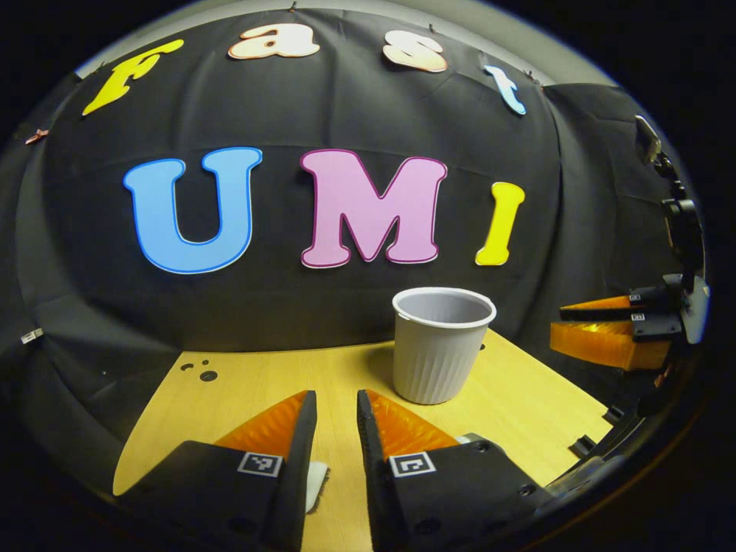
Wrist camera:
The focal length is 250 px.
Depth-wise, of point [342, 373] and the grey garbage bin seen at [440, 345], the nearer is the grey garbage bin seen at [440, 345].
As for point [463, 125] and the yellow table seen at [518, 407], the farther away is point [463, 125].
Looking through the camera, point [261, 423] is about 91 mm away.
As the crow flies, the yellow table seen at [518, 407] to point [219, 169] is 894 mm.
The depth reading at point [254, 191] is 439 mm.
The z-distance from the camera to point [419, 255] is 597 mm.
